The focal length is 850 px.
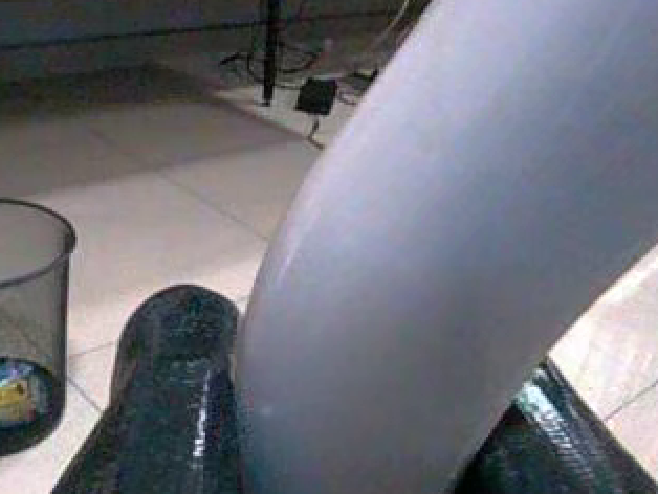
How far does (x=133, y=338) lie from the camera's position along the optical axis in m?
0.081

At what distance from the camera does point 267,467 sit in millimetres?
68

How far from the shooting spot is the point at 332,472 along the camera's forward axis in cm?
6.5

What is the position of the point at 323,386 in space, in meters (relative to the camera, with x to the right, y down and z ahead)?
(-0.001, 0.010, 0.063)

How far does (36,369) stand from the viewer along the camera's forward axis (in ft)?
3.055

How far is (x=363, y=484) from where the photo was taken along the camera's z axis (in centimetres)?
6.5

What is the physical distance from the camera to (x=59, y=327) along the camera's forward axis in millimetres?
939

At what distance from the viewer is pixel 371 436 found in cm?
6.3

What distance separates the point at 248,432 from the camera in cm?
6.9

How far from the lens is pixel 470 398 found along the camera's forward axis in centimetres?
6.2
